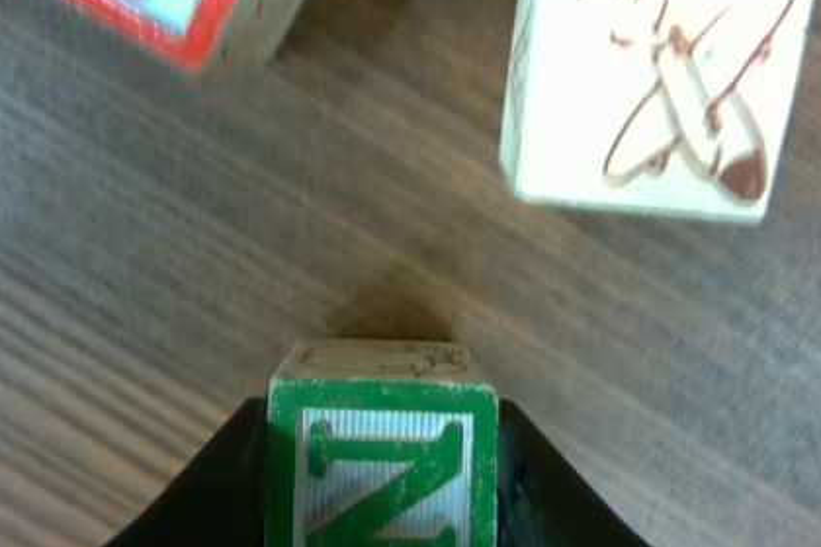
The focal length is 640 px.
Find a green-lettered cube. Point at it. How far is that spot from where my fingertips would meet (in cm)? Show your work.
Where the fingertips would meet: pixel (381, 429), depth: about 9.5 cm
Green-lettered cube: pixel (382, 405), depth: about 7.8 cm
Forward = object depth - fingertip depth = 7.8 - 9.5 = -1.7 cm
Right of the fingertips: about 0.0 cm
Down from the fingertips: about -0.9 cm
Total distance = sqrt(forward^2 + right^2 + down^2) = sqrt((-1.7)^2 + 0.0^2 + (-0.9)^2) = 1.9 cm
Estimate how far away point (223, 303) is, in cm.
11.8
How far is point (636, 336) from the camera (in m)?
0.11
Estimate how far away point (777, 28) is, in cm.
6.8
